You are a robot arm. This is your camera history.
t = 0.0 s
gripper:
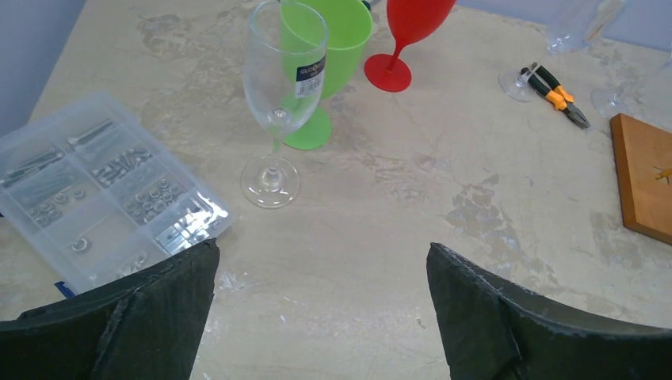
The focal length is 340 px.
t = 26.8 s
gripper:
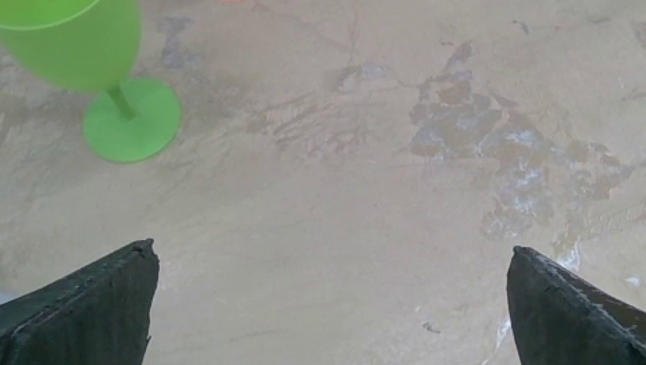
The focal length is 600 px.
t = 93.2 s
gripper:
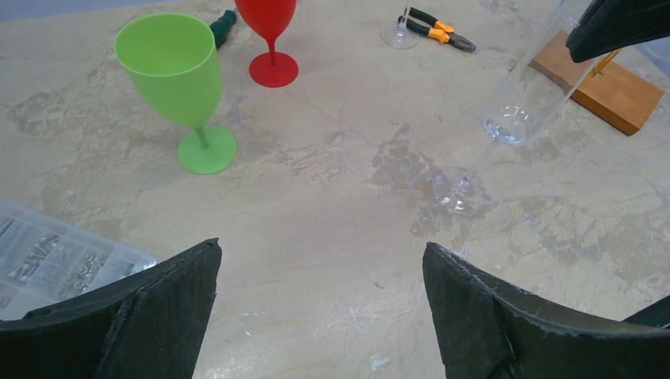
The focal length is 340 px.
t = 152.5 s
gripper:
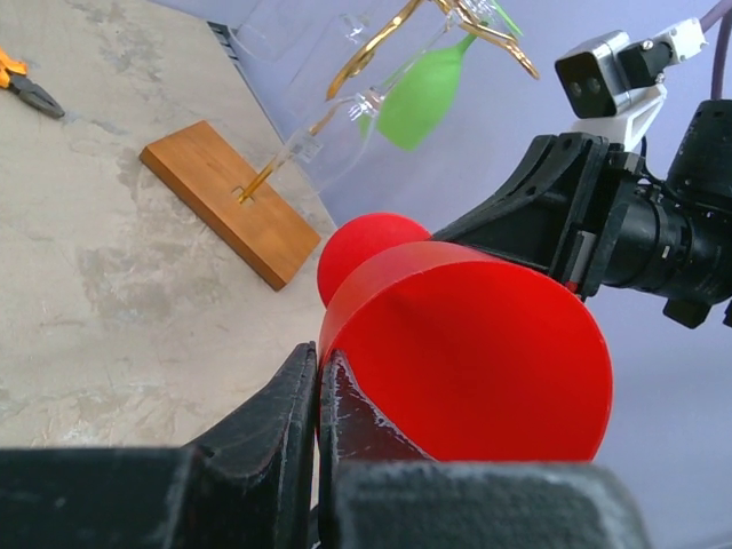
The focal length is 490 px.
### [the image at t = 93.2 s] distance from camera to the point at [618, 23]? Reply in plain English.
The camera depth at the point at [618, 23] is 21 cm.

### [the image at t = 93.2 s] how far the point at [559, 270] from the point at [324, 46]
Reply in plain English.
The 3D distance between the point at [559, 270] and the point at [324, 46] comes to 47 cm.

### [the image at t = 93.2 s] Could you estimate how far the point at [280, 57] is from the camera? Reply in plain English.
The point at [280, 57] is at a depth of 53 cm.

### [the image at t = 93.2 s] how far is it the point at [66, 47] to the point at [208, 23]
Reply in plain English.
The straight-line distance between the point at [66, 47] and the point at [208, 23] is 21 cm.

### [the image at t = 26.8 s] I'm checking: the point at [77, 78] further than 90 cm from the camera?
No.

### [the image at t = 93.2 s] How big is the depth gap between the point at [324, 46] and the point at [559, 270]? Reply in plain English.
The distance from the camera to the point at [324, 46] exceeds that to the point at [559, 270] by 14 cm.

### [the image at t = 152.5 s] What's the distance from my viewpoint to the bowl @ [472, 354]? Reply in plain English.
The bowl @ [472, 354] appears at a camera distance of 17 cm.

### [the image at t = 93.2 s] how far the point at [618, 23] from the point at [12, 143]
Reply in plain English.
The actual distance between the point at [618, 23] and the point at [12, 143] is close to 62 cm.

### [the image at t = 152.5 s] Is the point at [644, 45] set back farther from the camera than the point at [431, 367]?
Yes.

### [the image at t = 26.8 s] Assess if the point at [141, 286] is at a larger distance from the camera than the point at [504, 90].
No.

